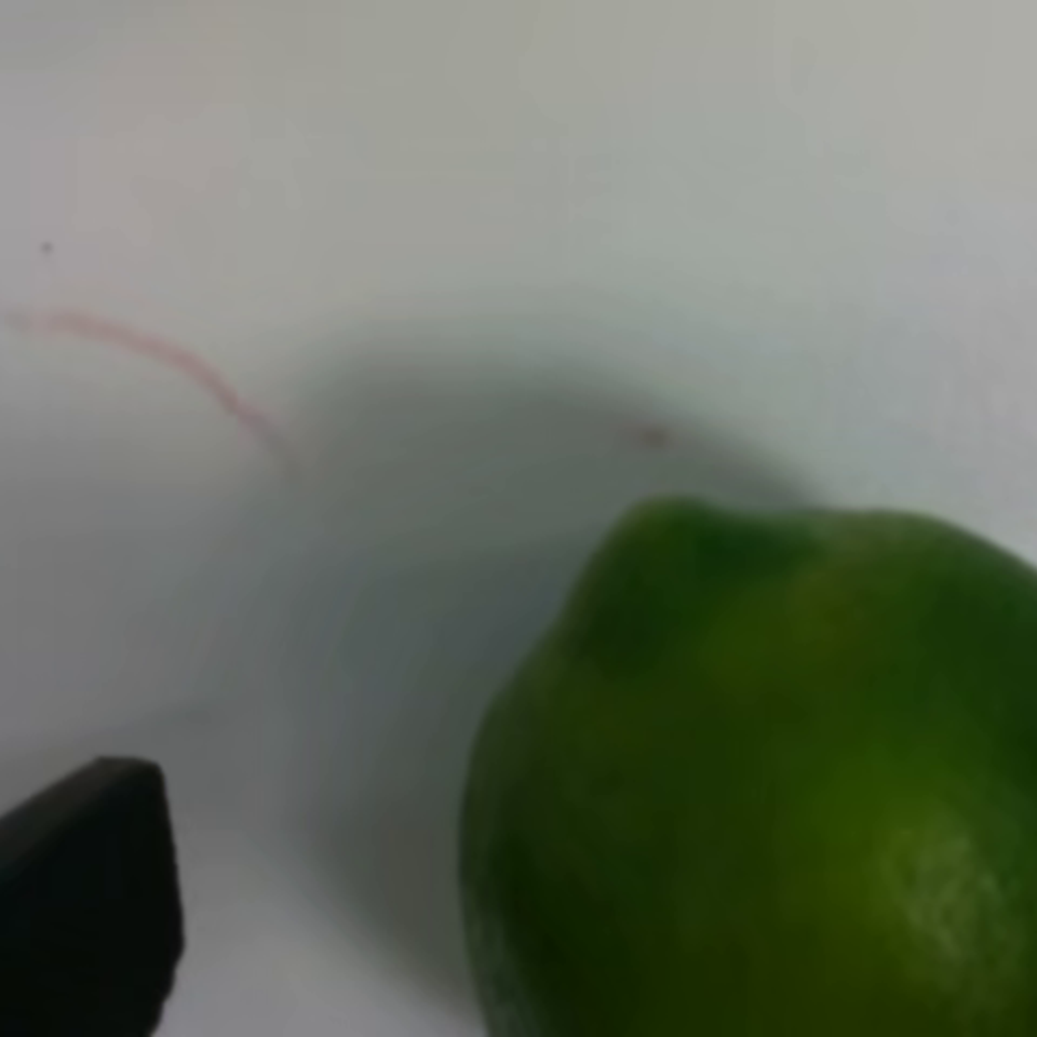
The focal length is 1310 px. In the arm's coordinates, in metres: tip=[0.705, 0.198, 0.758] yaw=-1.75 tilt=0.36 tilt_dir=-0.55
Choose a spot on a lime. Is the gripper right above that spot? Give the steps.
Lime: pixel (847, 787)
Spot straight below the gripper: (700, 845)
Error right in the image ≈ 0.005 m
Error up in the image ≈ 0.014 m
Image right, in the arm's axes = (cos(yaw), sin(yaw)) = (cos(-1.75), sin(-1.75)) = (-0.178, -0.984)
Image up, in the arm's axes = (-sin(yaw), cos(yaw)) = (0.984, -0.178)
Move = error right × image right + error up × image up = 0.005 × (-0.178, -0.984) + 0.014 × (0.984, -0.178) = (0.013, -0.007) m
Goal = tip + move = (0.705, 0.198) + (0.013, -0.007) = (0.718, 0.191) m
Distance to move = √(0.013² + (-0.007)²) = 0.015 m
Lined up (within 0.02 m)? 0.015 < 0.02, so yes
